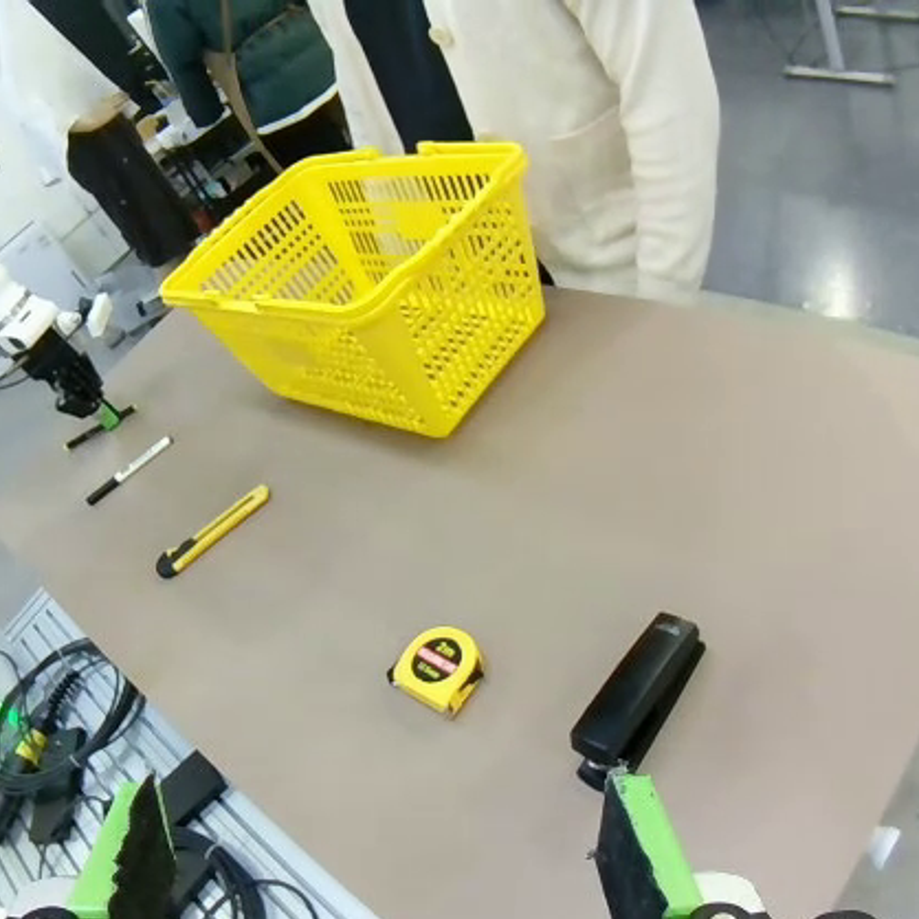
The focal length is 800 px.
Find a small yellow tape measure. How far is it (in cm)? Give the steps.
Location: (440, 669)
Opposite edges: (418, 699), (466, 633)
Apparent size = sqrt((466 - 418)**2 + (699 - 633)**2) = 82 px
Real size ~ 5.9 cm
Depth = focal length * real size / apparent size = 800 * 5.9 / 82 = 57.6 cm
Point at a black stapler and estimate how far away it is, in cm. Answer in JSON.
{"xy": [634, 702], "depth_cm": 45.7}
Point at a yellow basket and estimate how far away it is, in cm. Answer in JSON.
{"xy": [390, 339], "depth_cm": 63.1}
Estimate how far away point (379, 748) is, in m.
0.576
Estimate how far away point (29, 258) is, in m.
3.989
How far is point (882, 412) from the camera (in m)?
0.537
